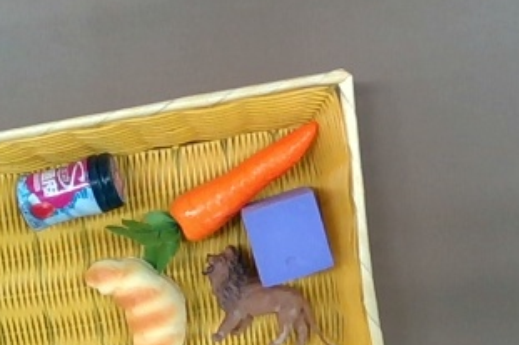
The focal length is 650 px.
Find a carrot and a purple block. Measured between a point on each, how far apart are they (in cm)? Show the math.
Carrot: pixel (241, 184), depth ≈ 52.7 cm
Purple block: pixel (289, 235), depth ≈ 50.6 cm
Difference in the image plane ≈ 5.5 cm
Depth difference = 52.7 − 50.6 = 2.1 cm
Distance = √(difference in the image plane² + depth difference²) = √(5.5² + 2.1²) = 5.9 cm
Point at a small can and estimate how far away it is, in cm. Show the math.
Pixel: (69, 190)
Edge pixels: (19, 205), (119, 178)
Size in the image = √((119 − 19)² + (205 − 178)²) = 104 px
Actual size ≈ 8.3 cm
Depth = focal length × actual size ÷ size in the image = 650 × 8.3 ÷ 104 = 51.9 cm
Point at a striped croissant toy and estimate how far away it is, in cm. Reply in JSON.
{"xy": [142, 322], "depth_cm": 53.8}
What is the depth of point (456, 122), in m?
0.56
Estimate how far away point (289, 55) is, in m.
0.55
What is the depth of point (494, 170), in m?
0.56
